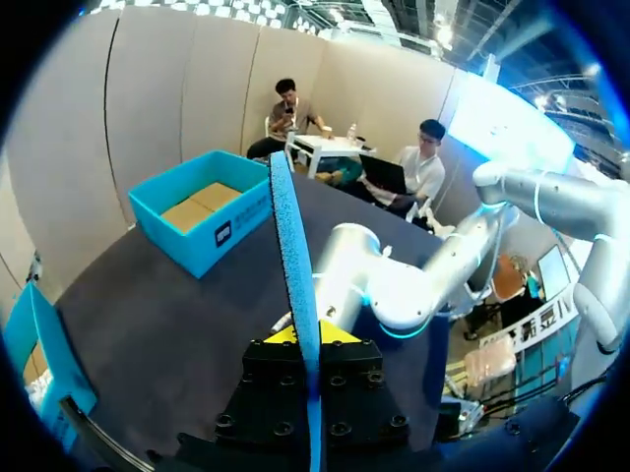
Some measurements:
- which farther point (x=346, y=263) vs point (x=323, y=177): Point (x=323, y=177)
- depth at point (x=277, y=64): 1.6 m
- distance from point (x=323, y=177) to point (x=346, y=263): 1.4 m
- measured distance point (x=149, y=211) to point (x=359, y=72): 2.3 m
